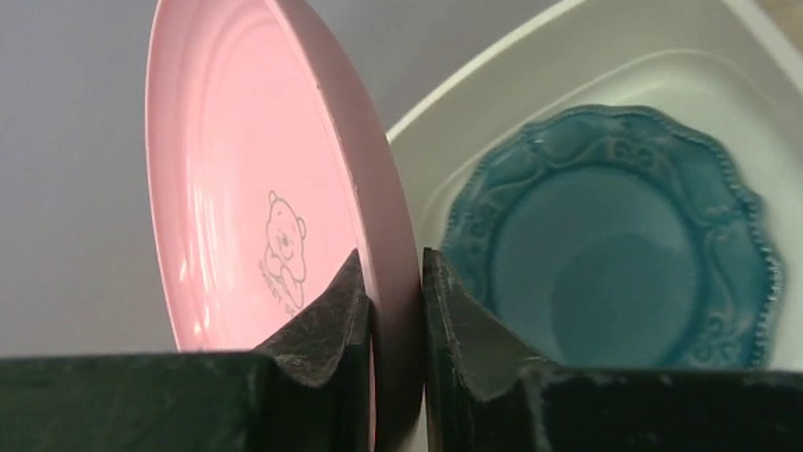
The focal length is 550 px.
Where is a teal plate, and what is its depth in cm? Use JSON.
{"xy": [605, 230], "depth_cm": 33.3}
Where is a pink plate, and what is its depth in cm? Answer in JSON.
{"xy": [273, 180], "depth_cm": 19.8}
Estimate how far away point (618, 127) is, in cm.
32.8
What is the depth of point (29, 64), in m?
0.277
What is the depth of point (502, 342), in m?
0.084
